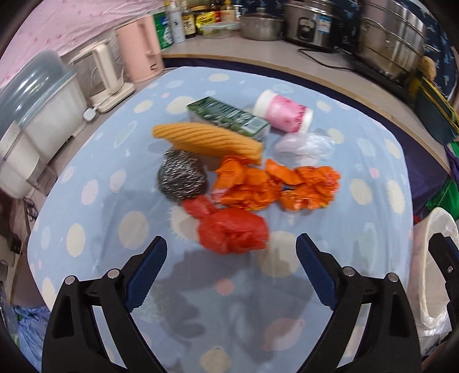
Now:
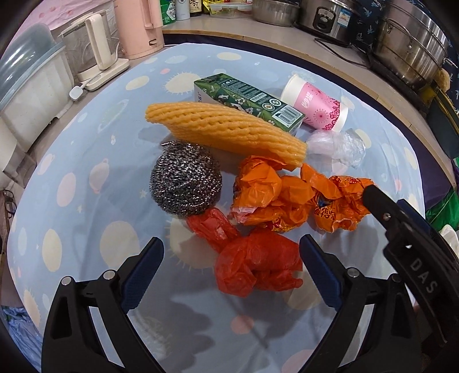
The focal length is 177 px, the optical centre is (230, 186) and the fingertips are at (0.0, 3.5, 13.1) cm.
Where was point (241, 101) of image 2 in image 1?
[219, 118]
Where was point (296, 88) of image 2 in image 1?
[266, 101]
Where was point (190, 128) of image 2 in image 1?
[182, 141]
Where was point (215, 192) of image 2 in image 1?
[202, 182]
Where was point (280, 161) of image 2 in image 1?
[241, 157]
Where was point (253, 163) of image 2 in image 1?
[224, 160]
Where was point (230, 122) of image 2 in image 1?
[207, 134]
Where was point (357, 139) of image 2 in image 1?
[324, 136]
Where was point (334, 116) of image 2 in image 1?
[299, 119]
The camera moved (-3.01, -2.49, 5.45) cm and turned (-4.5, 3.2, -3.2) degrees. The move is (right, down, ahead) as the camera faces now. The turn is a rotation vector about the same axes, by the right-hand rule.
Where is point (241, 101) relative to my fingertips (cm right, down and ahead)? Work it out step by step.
In image 1: (219, 118)
Lens distortion: small
Corrected for the turn = (219, 118) rotated by (4.5, -3.2, 3.2) degrees = (213, 100)
Shift in x = 213 − 241 = -28 px
Pixels from centre = 213 − 230 = -17 px
Depth = (focal length × move right − pixels from centre × move ahead) ÷ shift = (177 × (-3.01) − (-17) × 5.45) ÷ (-28) = (-532.77 − (-92.65)) ÷ (-28) = -440.12 ÷ (-28) = 15.7 cm
Right of the camera ≈ 1.1 cm
Down from the camera ≈ -8.2 cm
From the fingertips = (right, down, depth) − fingertips = (1.1, -8.2, 15.7) − (0.0, 3.5, 13.1) = (1.1, -11.7, 2.6) cm
Between the fingers? no
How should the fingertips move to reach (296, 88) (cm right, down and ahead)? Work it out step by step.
In image 1: (266, 101)
Lens distortion: too large to triangulate
Depth ≈ 17.3 cm
Right of the camera ≈ 7.7 cm
Down from the camera ≈ -11.3 cm
From the fingertips = (right, down, depth) − fingertips = (7.7, -11.3, 17.3) − (0.0, 3.5, 13.1) = (7.7, -14.8, 4.2) cm
Between the fingers? no
